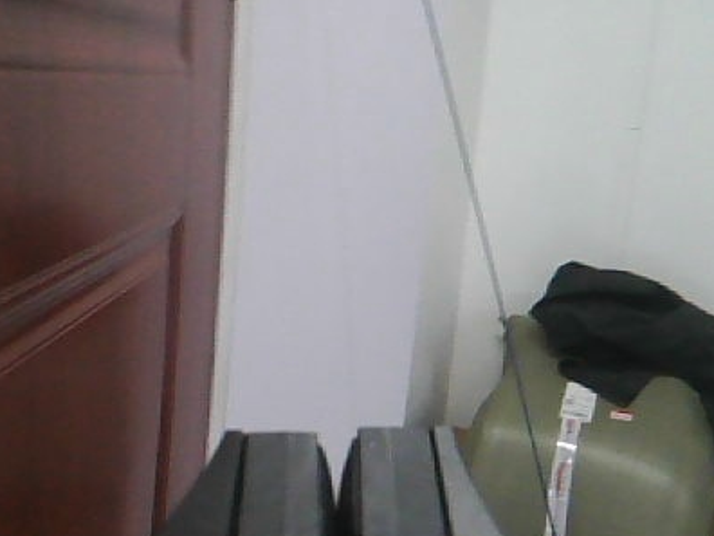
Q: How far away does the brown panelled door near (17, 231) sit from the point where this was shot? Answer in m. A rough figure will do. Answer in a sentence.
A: The camera is 0.5 metres from the brown panelled door near (17, 231).
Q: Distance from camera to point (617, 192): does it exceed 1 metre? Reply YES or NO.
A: YES.
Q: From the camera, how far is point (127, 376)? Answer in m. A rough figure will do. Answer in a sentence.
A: Point (127, 376) sits about 0.8 metres away.
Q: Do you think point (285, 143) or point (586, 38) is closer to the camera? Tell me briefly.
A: Point (285, 143), it seems.
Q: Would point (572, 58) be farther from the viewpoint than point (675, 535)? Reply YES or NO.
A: YES.
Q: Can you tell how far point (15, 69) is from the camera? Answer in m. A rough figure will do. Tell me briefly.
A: Depth: 0.5 metres.
